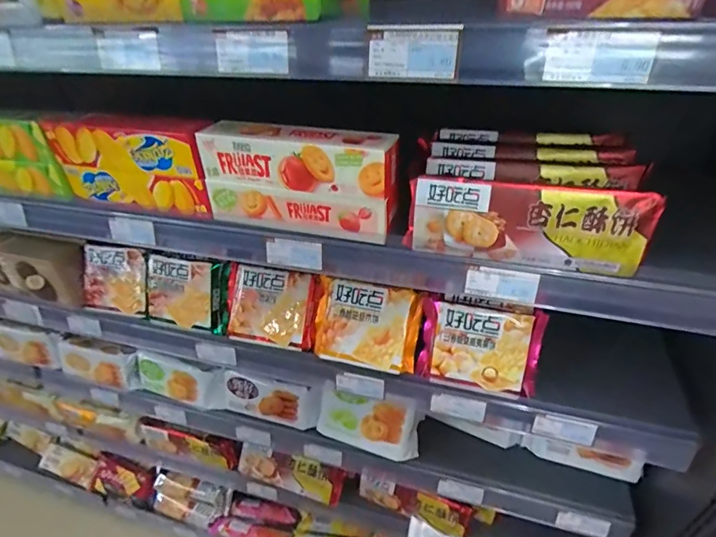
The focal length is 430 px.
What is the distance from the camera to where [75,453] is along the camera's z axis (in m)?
1.197

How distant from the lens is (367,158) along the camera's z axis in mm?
437

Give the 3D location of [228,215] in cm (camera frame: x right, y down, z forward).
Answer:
(-16.3, -6.7, 53.5)

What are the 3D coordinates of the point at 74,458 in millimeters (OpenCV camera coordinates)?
(-793, 531, 1190)

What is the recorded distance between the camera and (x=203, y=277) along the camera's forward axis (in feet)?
2.164

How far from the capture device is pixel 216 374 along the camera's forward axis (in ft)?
2.598

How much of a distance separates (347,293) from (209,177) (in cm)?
23.9

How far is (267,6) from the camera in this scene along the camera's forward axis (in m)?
0.383

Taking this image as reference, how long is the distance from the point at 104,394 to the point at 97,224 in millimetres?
477

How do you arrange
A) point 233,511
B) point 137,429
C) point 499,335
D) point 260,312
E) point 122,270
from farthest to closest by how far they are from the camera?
point 233,511
point 137,429
point 122,270
point 260,312
point 499,335

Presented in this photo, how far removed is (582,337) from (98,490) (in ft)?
4.140

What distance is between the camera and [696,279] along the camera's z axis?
428 millimetres

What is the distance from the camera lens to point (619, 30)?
12.37 inches

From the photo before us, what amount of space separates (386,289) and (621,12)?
391 millimetres

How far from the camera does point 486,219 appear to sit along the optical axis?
1.445ft

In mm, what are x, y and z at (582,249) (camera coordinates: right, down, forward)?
(224, -18, 423)

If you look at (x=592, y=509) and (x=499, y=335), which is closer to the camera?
(x=499, y=335)

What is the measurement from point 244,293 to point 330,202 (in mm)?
254

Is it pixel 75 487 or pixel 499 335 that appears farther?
pixel 75 487

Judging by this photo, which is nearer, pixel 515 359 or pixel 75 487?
pixel 515 359

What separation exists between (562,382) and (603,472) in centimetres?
18.2

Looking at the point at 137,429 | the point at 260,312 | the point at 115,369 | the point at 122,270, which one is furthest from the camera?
the point at 137,429

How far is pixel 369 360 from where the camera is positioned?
601 millimetres
